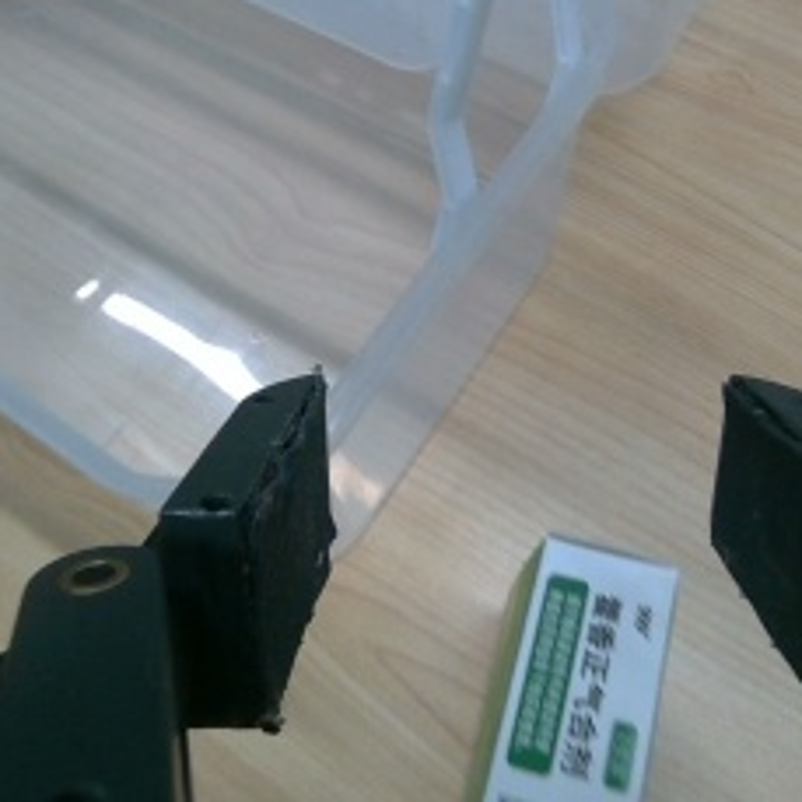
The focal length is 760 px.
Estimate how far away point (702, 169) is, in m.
0.316
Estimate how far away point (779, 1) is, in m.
0.361
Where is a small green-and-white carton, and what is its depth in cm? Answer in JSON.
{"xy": [579, 670], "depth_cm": 14.2}
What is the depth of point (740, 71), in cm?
34.1
